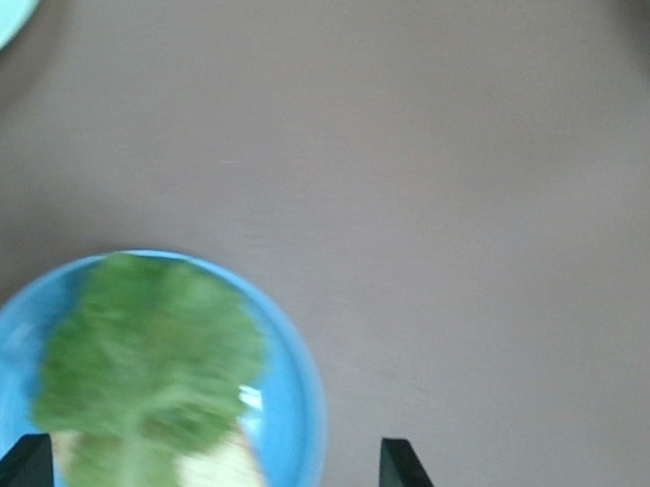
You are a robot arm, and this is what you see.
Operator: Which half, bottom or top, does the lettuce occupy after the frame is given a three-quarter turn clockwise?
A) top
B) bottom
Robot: B
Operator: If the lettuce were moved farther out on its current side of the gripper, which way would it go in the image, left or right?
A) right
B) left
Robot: B
